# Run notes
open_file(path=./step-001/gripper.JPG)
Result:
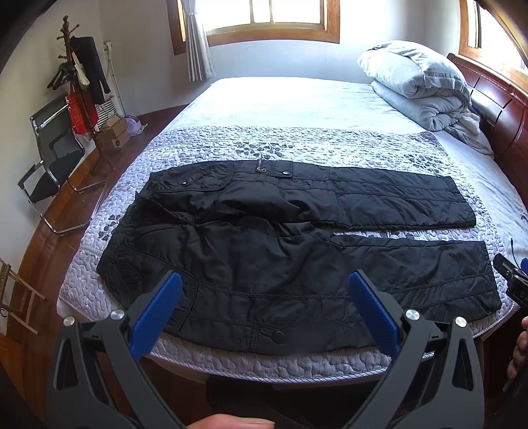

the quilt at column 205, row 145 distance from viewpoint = 23.1 inches
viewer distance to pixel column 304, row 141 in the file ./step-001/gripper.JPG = 22.7 inches
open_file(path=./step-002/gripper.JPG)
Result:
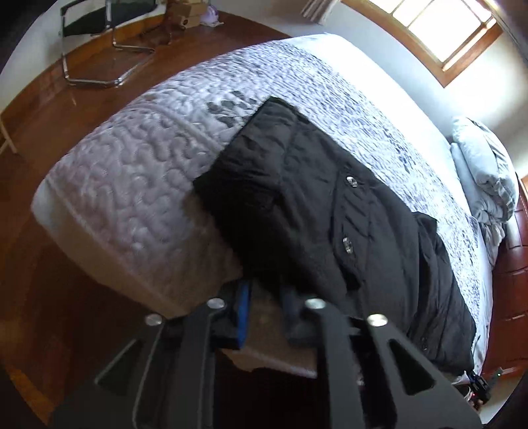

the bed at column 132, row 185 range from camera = 6.0 inches
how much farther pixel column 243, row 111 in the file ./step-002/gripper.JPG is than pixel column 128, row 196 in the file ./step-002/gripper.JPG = 3.6 inches
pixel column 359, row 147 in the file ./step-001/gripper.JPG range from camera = 21.9 inches
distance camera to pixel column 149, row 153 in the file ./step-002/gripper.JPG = 6.6 inches
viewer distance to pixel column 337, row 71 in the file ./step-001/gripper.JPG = 64.2 inches
